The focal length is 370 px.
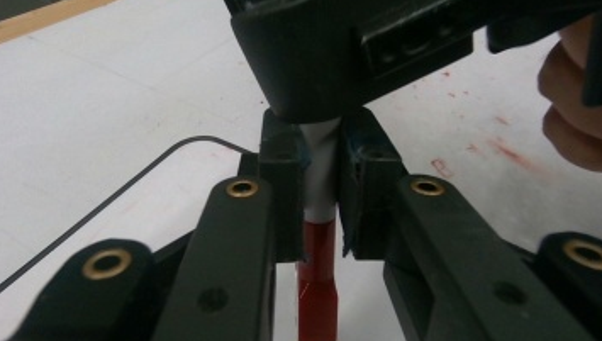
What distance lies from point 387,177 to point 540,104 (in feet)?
0.754

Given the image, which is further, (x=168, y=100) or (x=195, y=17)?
(x=195, y=17)

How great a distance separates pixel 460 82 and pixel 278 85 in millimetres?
235

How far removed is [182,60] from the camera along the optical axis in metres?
0.281

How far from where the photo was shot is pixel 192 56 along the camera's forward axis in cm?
28.5

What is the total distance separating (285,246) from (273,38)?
0.044m

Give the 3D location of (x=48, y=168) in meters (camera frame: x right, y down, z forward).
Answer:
(-0.137, -0.001, 0.195)

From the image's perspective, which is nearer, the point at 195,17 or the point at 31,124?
the point at 31,124

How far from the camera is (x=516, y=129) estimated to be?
230mm

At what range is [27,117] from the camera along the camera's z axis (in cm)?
22.6

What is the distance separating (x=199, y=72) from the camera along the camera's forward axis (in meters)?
0.269

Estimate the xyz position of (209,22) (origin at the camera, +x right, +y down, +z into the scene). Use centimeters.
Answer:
(-8.4, -13.5, 33.0)

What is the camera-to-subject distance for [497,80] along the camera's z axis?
0.886ft

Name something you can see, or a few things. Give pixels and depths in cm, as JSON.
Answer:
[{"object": "red cap", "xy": [316, 292], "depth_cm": 10.1}]

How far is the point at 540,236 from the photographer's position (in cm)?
17.3

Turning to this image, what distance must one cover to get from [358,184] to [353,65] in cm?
2.5

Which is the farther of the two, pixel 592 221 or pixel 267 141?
pixel 592 221

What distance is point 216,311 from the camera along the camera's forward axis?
0.154 ft
